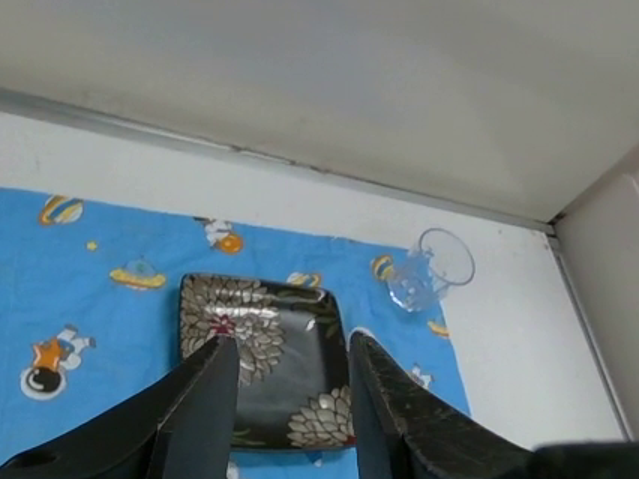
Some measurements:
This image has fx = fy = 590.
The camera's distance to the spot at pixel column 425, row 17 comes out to 690 millimetres.
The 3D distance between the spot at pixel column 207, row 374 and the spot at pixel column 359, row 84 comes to 686 millimetres.
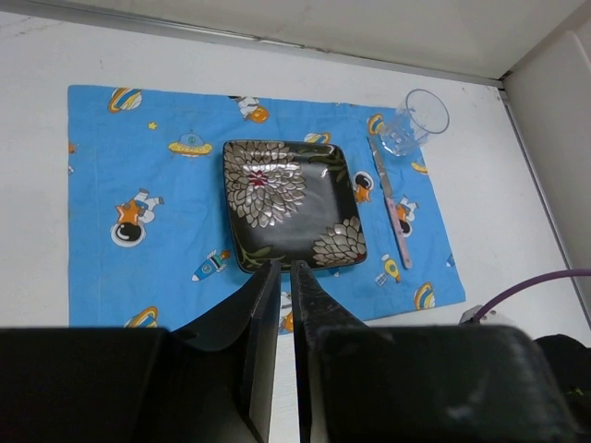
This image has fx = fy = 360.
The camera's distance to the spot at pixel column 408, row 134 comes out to 589 millimetres.
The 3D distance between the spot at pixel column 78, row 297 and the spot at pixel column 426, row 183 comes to 550 millimetres.
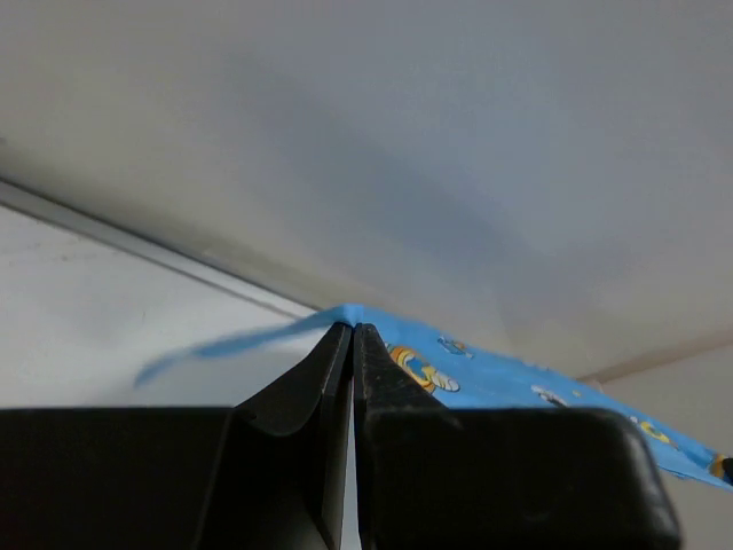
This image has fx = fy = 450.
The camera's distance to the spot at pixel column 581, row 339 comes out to 798 millimetres.
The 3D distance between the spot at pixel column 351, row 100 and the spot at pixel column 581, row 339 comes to 630 millimetres.
